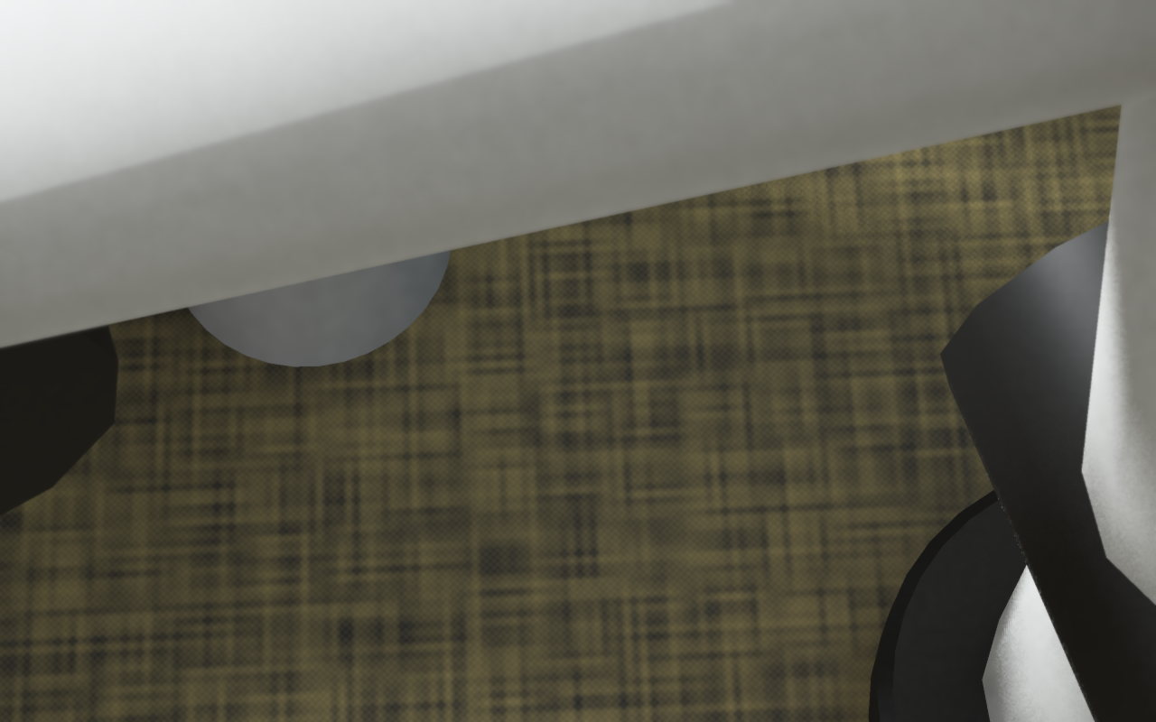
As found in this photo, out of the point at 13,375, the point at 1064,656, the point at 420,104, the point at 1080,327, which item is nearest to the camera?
the point at 420,104

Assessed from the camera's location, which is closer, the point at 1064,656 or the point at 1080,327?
the point at 1080,327

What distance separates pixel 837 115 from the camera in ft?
0.82

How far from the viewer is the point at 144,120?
0.28 m

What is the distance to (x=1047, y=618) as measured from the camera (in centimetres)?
57.2

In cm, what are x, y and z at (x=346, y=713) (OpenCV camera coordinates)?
(-6.8, 10.3, 70.6)

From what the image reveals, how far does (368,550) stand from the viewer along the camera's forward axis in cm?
72.4

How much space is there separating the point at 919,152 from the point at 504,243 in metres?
0.14

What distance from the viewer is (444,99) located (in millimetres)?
263

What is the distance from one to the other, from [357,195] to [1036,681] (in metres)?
0.36

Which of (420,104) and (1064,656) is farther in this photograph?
(1064,656)

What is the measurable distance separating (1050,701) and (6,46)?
1.235ft

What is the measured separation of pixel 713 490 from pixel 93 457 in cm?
18.9

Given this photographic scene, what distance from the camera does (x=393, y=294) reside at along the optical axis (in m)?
0.72

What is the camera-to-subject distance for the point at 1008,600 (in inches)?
26.68

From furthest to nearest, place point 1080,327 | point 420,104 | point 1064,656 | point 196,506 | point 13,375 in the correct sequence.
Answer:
1. point 196,506
2. point 1064,656
3. point 1080,327
4. point 13,375
5. point 420,104

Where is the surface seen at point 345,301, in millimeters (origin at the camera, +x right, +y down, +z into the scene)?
(-68, -17, 709)

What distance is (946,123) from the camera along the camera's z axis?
253 mm

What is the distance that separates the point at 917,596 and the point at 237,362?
0.729ft

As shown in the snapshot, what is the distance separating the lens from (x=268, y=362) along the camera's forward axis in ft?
2.45

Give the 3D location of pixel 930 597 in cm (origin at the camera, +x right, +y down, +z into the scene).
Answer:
(9.9, 6.7, 67.8)

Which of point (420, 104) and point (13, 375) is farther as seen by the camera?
point (13, 375)

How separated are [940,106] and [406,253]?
0.08 meters
